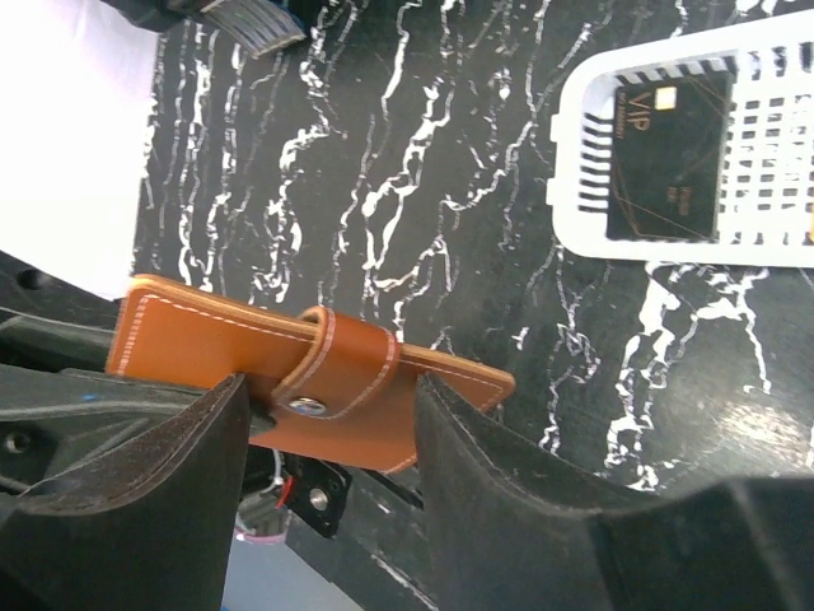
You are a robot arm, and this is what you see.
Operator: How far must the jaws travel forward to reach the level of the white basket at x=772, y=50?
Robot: 17.2 cm
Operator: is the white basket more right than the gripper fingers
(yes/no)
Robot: yes
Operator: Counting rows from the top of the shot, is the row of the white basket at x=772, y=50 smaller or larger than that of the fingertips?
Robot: smaller
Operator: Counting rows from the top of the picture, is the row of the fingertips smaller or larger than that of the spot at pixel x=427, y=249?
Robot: larger
